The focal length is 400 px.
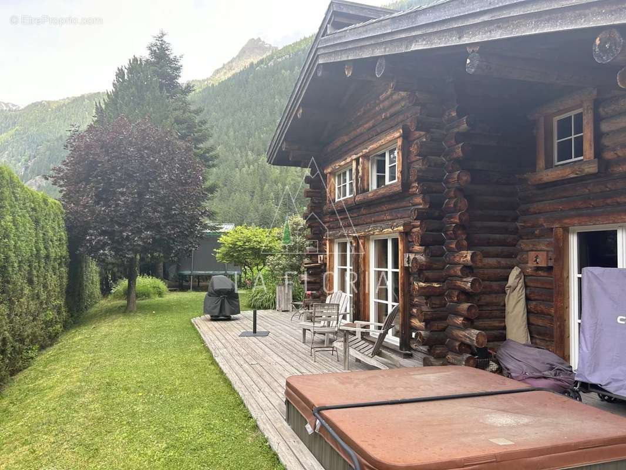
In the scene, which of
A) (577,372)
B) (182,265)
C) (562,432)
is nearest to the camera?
(562,432)

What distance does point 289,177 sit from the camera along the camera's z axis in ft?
143

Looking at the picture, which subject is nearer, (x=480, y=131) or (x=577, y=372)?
(x=577, y=372)

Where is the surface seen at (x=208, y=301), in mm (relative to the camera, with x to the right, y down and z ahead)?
(-2794, 1761, 10758)

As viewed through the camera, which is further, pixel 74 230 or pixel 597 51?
pixel 74 230

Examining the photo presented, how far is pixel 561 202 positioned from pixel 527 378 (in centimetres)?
205

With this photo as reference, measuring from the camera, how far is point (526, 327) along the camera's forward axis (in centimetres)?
527

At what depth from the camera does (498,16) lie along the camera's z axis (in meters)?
3.22

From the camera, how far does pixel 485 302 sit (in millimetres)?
5512

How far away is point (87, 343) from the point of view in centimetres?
814

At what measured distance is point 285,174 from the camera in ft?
147

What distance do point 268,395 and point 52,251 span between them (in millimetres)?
6673

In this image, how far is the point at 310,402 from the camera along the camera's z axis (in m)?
3.14

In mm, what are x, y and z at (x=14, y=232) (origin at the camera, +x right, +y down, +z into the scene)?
(-4945, -34, 6684)

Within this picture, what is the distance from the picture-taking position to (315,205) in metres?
10.3

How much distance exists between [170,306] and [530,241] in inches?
447

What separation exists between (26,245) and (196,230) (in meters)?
6.17

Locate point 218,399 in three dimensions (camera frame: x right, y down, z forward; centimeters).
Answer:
(-114, 197, 484)

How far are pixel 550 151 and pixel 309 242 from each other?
736 centimetres

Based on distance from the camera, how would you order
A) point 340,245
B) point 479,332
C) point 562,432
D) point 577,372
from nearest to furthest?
point 562,432 → point 577,372 → point 479,332 → point 340,245

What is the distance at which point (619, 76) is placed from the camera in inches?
121

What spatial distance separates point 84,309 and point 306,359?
8.85 meters

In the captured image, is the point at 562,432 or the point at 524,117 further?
the point at 524,117
